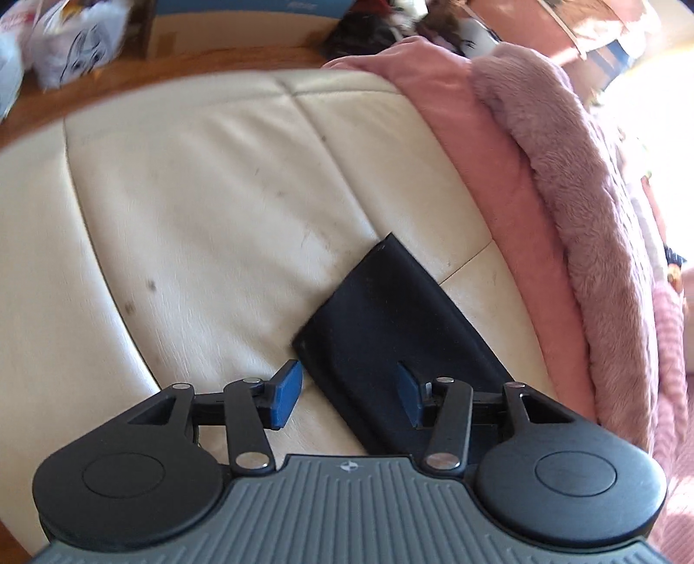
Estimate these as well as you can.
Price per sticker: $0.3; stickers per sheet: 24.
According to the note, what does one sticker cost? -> One sticker costs $0.3.
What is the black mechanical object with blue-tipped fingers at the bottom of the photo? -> It is a robotic gripper.
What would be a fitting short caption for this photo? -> Gripper reaching toward dark folded cloth
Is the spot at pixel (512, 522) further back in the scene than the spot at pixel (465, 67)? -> Nope
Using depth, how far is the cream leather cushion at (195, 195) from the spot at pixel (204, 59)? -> Around 0.819 m
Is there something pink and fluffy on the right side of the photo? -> Yes, there is.
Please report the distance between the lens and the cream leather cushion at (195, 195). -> Around 0.171 m
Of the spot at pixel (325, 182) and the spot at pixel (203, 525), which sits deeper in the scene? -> The spot at pixel (325, 182)
